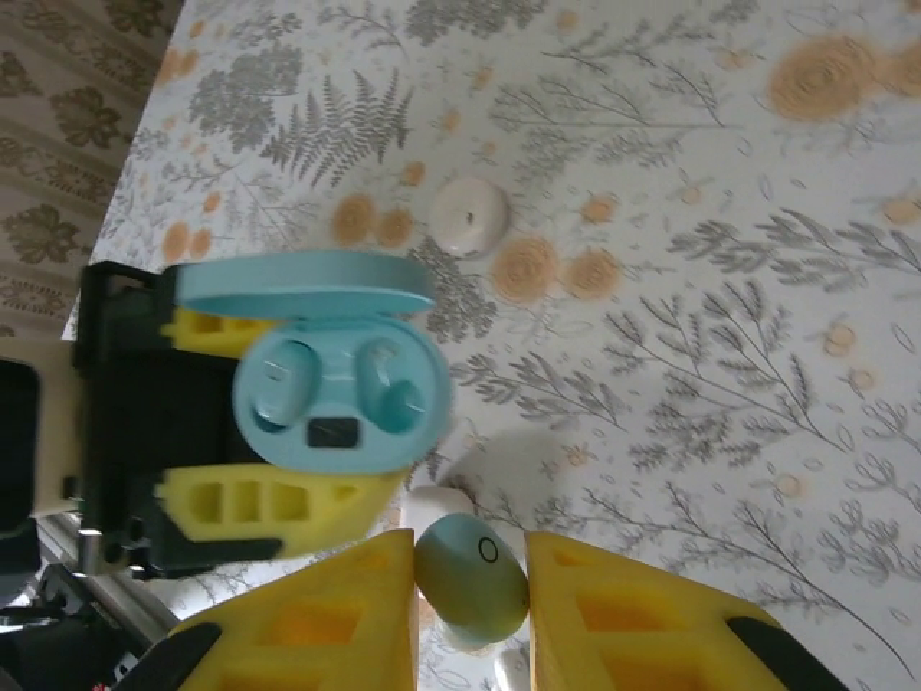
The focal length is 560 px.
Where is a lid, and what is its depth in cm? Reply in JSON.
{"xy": [305, 284], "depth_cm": 11.1}
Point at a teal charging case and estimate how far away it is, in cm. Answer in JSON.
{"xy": [343, 389], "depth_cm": 14.3}
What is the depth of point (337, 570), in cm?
7.6
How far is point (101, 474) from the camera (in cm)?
15.8
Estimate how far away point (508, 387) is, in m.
0.319
